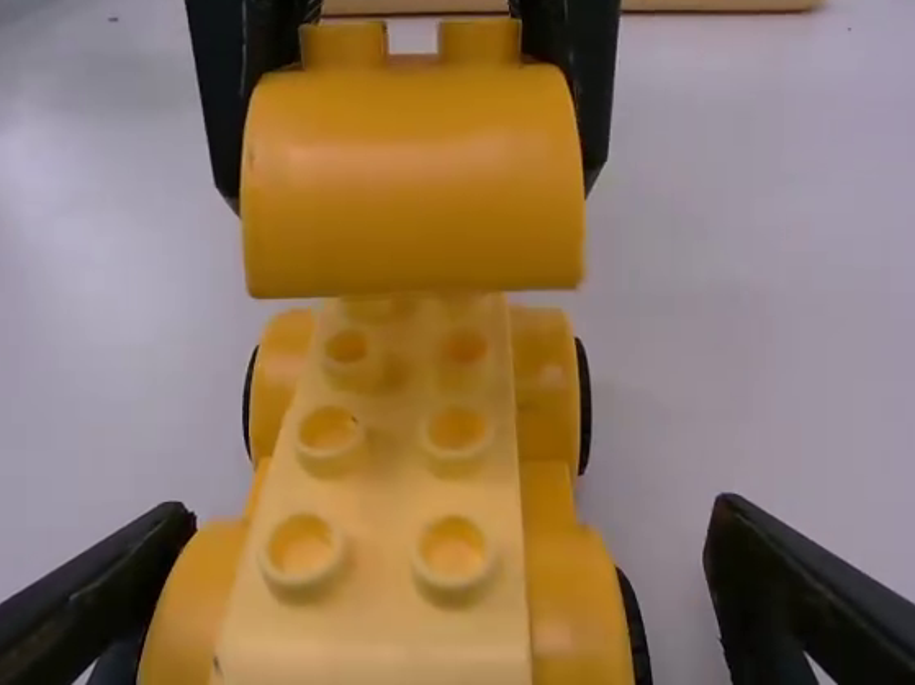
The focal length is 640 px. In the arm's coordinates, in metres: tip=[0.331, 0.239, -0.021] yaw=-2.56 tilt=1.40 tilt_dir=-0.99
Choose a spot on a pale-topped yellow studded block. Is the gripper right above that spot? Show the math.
Pale-topped yellow studded block: pixel (382, 566)
Going straight down, the gripper lands at: (451, 535)
Gap right in the picture ≈ -0.006 m
Gap up in the picture ≈ -0.020 m
Picture right, in the arm's axes = (cos(yaw), sin(yaw)) = (cos(-2.56), sin(-2.56)) = (-0.836, -0.549)
Picture up, in the arm's axes = (-sin(yaw), cos(yaw)) = (0.549, -0.836)
Move = gap right × picture right + gap up × picture up = -0.006 × (-0.836, -0.549) + (-0.020) × (0.549, -0.836) = (-0.006, 0.020) m
Goal = tip + move = (0.331, 0.239) + (-0.006, 0.020) = (0.325, 0.259) m
Length of the move = √((-0.006)² + 0.020²) = 0.021 m
Lined up (within 0.02 m)? 0.021 ≥ 0.02, so no
